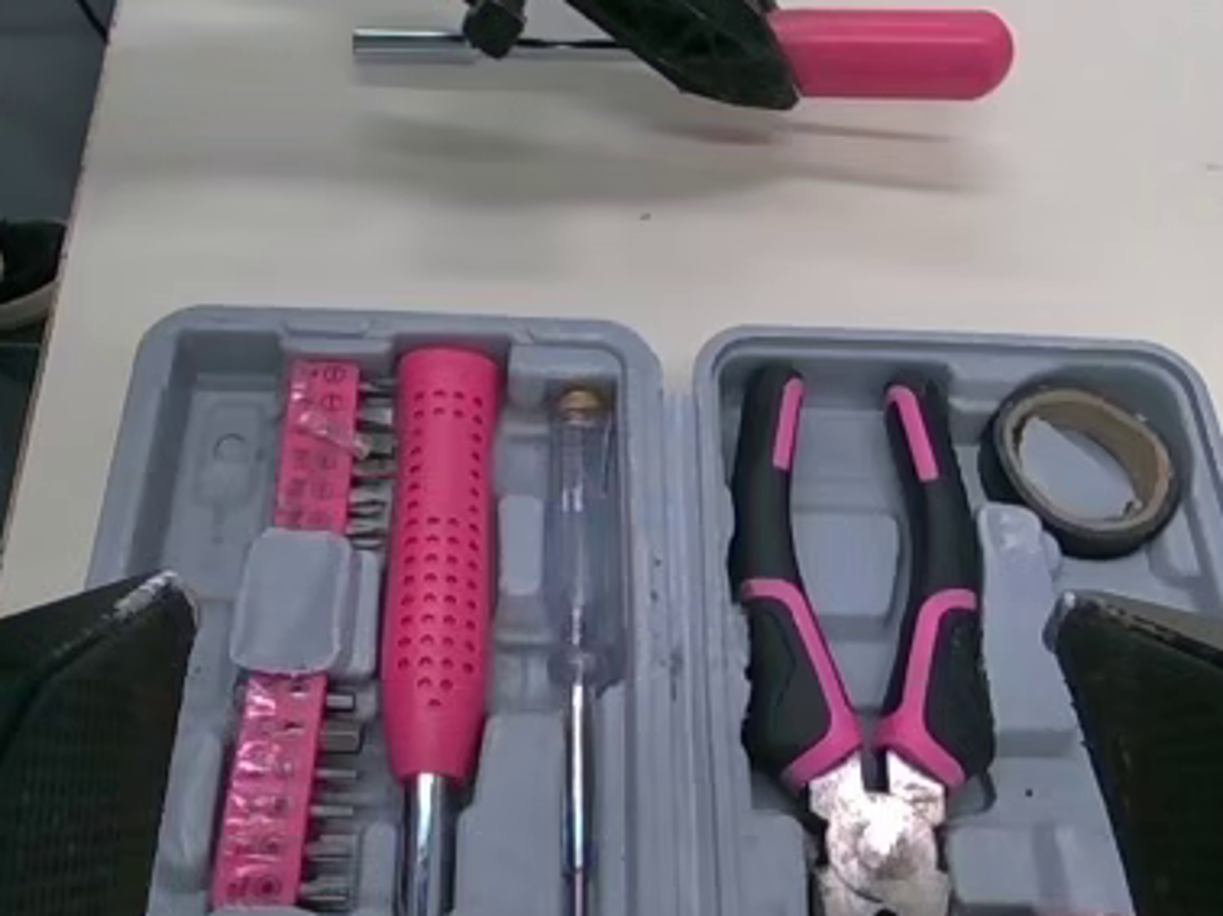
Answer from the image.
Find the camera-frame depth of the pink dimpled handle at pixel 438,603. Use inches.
10.0in
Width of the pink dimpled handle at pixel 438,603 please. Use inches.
0.8in
